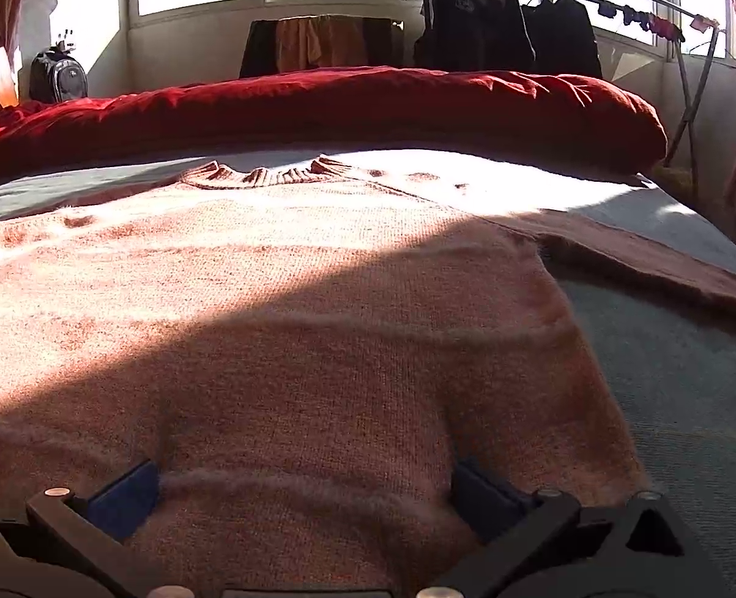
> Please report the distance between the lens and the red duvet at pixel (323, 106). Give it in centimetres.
75.8 centimetres
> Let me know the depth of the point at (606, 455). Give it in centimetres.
14.1 centimetres
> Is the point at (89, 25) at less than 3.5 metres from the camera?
yes
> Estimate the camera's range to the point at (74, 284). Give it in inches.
9.7 inches
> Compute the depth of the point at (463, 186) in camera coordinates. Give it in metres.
0.443 metres
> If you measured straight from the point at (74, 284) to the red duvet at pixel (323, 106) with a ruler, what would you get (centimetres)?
61.9 centimetres
